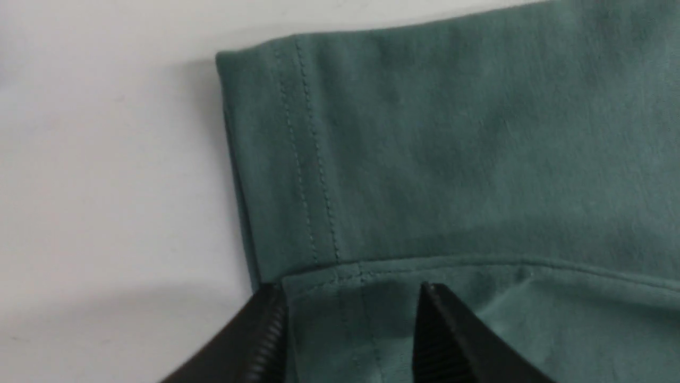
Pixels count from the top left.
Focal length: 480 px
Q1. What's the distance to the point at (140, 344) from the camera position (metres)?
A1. 0.135 m.

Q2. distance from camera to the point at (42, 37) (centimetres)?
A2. 13.7 cm.

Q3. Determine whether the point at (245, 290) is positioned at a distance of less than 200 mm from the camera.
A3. Yes.

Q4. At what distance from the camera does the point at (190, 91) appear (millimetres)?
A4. 135 mm.

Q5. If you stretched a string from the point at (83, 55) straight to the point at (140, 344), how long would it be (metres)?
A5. 0.083 m.

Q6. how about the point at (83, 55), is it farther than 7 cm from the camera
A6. Yes.

